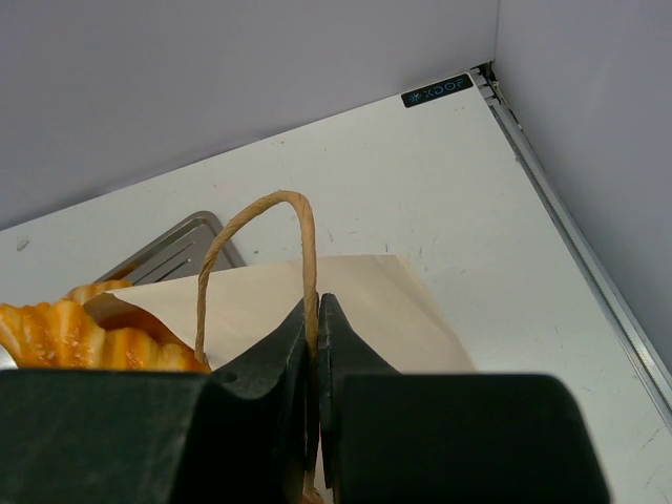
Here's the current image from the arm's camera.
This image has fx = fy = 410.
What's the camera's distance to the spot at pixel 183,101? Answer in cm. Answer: 62 cm.
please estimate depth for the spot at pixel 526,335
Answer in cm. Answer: 46 cm.
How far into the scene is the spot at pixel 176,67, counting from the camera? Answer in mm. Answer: 569 mm.
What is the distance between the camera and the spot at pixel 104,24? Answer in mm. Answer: 505 mm.
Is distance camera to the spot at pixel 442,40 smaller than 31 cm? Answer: No.
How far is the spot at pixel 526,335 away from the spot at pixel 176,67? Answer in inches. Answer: 23 in.
